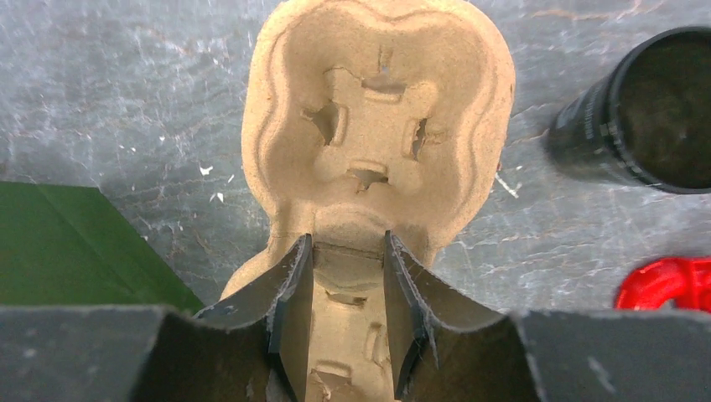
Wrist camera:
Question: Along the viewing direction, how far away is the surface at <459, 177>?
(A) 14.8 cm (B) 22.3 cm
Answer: (A) 14.8 cm

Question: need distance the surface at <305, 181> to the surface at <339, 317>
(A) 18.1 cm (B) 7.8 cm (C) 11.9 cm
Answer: (B) 7.8 cm

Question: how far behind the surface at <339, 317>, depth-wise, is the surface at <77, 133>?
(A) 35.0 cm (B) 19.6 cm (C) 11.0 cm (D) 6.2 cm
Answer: (C) 11.0 cm

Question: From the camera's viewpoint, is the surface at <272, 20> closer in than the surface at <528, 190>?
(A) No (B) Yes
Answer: (B) Yes

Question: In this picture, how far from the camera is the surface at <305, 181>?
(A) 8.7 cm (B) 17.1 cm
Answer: (B) 17.1 cm

